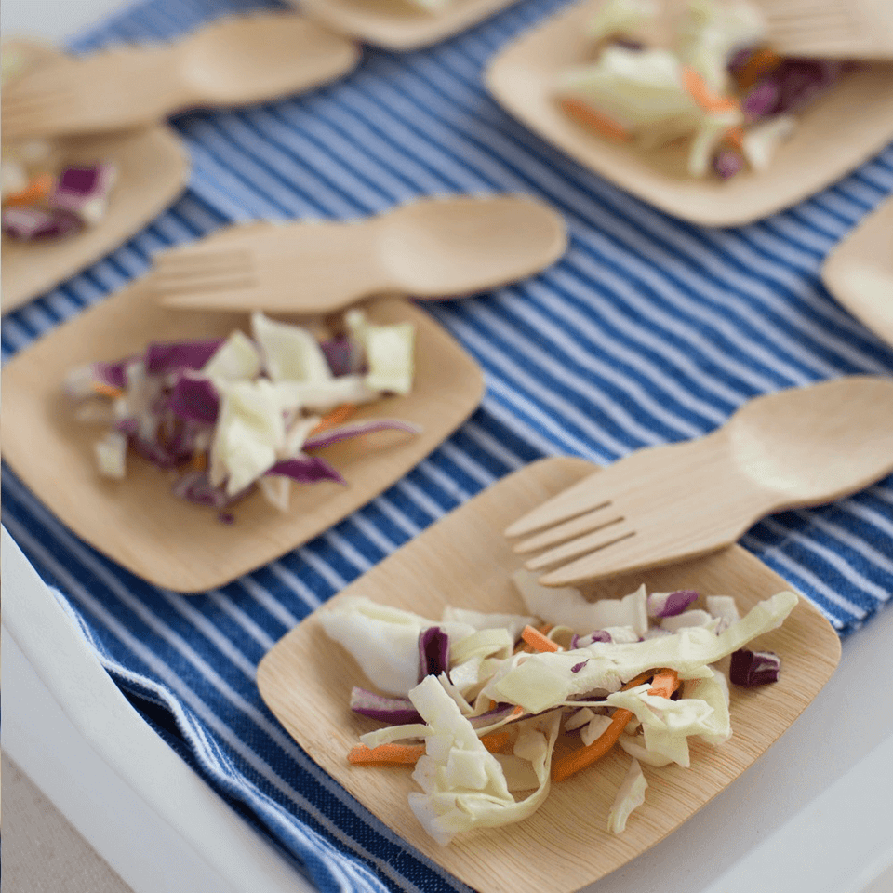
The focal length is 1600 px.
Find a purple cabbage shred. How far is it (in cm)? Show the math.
Location: (307, 470)
Opposite edges: (270, 468), (346, 481)
Size in the image = √((346 - 270)² + (481 - 468)²) = 77 px
Physical size ≈ 1.8 cm
Depth = focal length × physical size / size in the image = 1600 × 1.8 / 77 = 37.4 cm
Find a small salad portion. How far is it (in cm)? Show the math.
Location: (546, 693)
Opposite edges: (356, 712), (777, 659)
Size in the image = √((777 - 356)² + (712 - 659)²) = 424 px
Physical size ≈ 8.5 cm
Depth = focal length × physical size / size in the image = 1600 × 8.5 / 424 = 32.1 cm
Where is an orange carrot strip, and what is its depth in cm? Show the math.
Location: (616, 726)
Opposite edges: (555, 780), (674, 670)
Size in the image = √((674 - 555)² + (780 - 670)²) = 162 px
Physical size ≈ 3.2 cm
Depth = focal length × physical size / size in the image = 1600 × 3.2 / 162 = 31.6 cm
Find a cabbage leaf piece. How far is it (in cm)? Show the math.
Location: (630, 659)
Opposite edges: (482, 692), (794, 606)
Size in the image = √((794 - 482)² + (692 - 606)²) = 324 px
Physical size ≈ 6.4 cm
Depth = focal length × physical size / size in the image = 1600 × 6.4 / 324 = 31.6 cm
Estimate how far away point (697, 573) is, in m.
0.347
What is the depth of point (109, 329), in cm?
41.3
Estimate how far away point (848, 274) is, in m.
0.398
